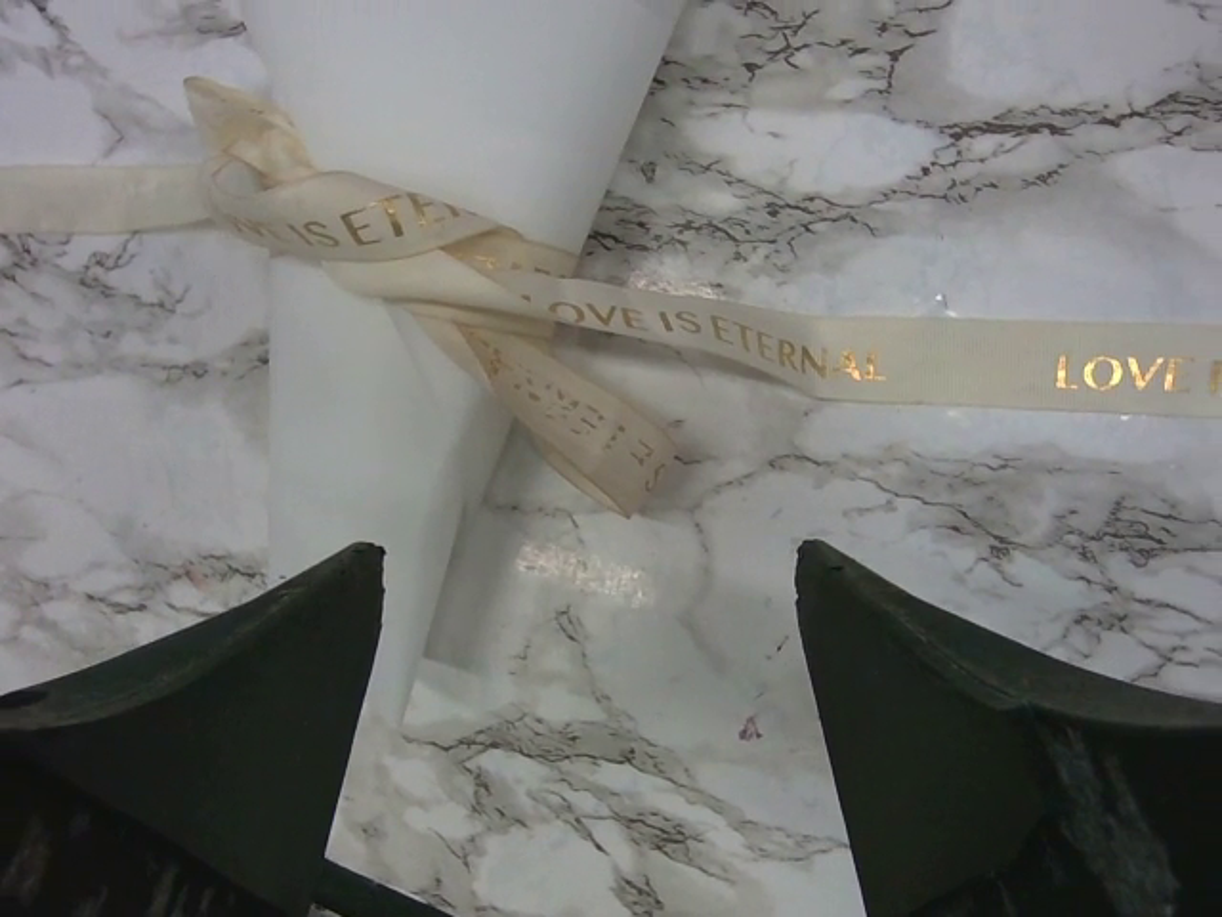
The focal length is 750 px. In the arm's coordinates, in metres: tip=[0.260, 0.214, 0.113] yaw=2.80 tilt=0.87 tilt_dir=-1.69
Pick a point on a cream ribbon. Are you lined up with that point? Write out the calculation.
Cream ribbon: at (489, 291)
Going straight down, the gripper lands at: (672, 513)
Gap right in the picture ≈ -0.033 m
Gap up in the picture ≈ 0.061 m
Picture right, in the arm's axes = (cos(yaw), sin(yaw)) = (cos(2.80), sin(2.80)) = (-0.942, 0.335)
Picture up, in the arm's axes = (-sin(yaw), cos(yaw)) = (-0.335, -0.942)
Move = gap right × picture right + gap up × picture up = -0.033 × (-0.942, 0.335) + 0.061 × (-0.335, -0.942) = (0.011, -0.069) m
Target = tip + move = (0.260, 0.214) + (0.011, -0.069) = (0.271, 0.145) m
Length of the move = √(0.011² + (-0.069)²) = 0.070 m
Lined up (within 0.02 m)? 0.070 ≥ 0.02, so no
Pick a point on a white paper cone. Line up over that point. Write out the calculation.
White paper cone: at (499, 106)
Going straight down, the gripper lands at: (672, 513)
Gap right in the picture ≈ -0.034 m
Gap up in the picture ≈ 0.111 m
Picture right, in the arm's axes = (cos(yaw), sin(yaw)) = (cos(2.80), sin(2.80)) = (-0.942, 0.335)
Picture up, in the arm's axes = (-sin(yaw), cos(yaw)) = (-0.335, -0.942)
Move = gap right × picture right + gap up × picture up = -0.034 × (-0.942, 0.335) + 0.111 × (-0.335, -0.942) = (-0.005, -0.116) m
Target = tip + move = (0.260, 0.214) + (-0.005, -0.116) = (0.255, 0.098) m
Length of the move = √((-0.005)² + (-0.116)²) = 0.116 m
Lined up before moving (within 0.02 m)? 0.116 ≥ 0.02, so no
